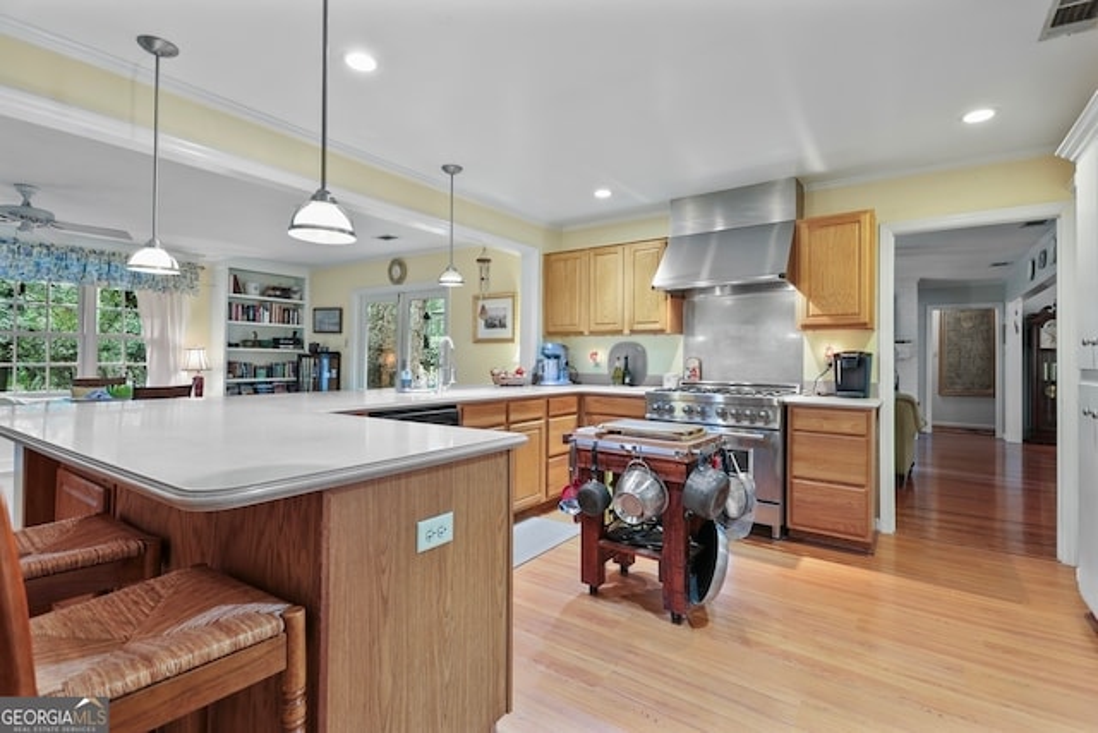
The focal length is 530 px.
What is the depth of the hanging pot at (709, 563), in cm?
236.9
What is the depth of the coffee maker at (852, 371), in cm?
343.2
